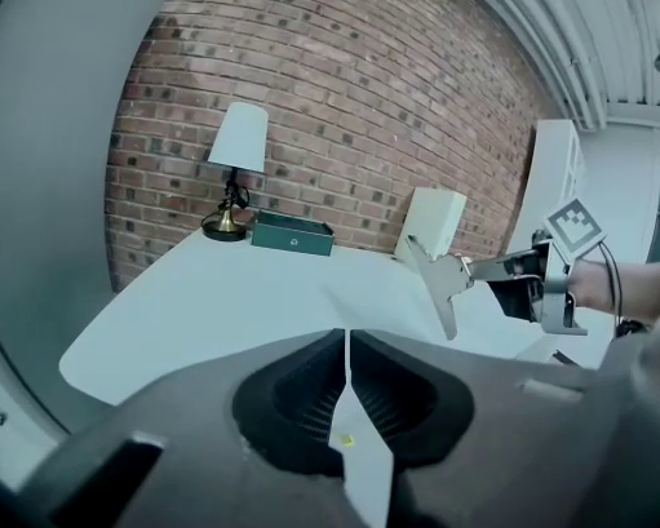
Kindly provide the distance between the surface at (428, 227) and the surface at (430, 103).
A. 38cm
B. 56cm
B
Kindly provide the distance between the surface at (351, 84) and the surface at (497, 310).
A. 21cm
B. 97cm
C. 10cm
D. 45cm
B
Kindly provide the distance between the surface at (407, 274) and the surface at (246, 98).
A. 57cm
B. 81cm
B
